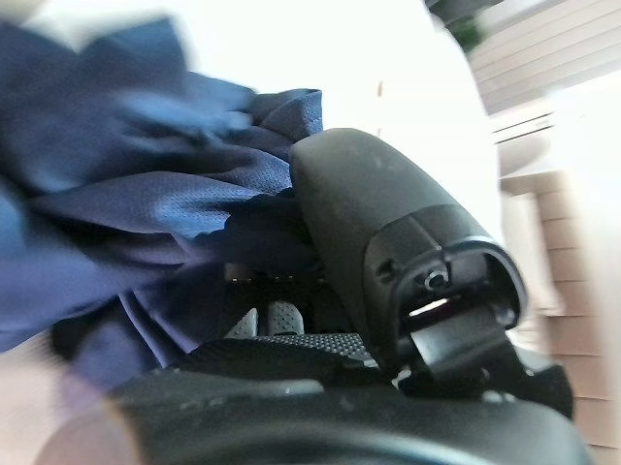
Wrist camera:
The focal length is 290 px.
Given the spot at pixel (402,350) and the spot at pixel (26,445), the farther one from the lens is the spot at pixel (26,445).
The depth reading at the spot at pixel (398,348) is 5.7 cm.
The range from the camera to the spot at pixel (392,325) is 5.7 cm.
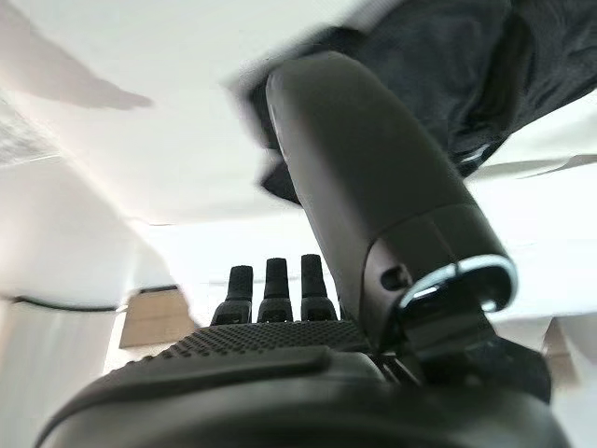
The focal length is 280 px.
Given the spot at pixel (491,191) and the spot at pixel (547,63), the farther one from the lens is the spot at pixel (491,191).
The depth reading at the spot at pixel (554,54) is 26.6 cm.
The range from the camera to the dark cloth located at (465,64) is 27.3 cm.
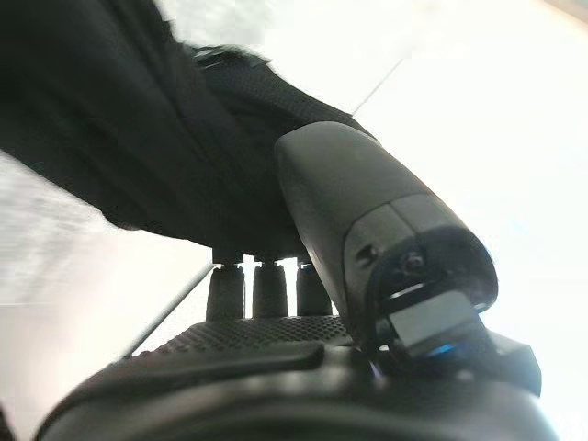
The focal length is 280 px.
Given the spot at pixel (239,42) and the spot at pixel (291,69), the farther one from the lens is the spot at pixel (291,69).
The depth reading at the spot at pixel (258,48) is 122.8 cm.
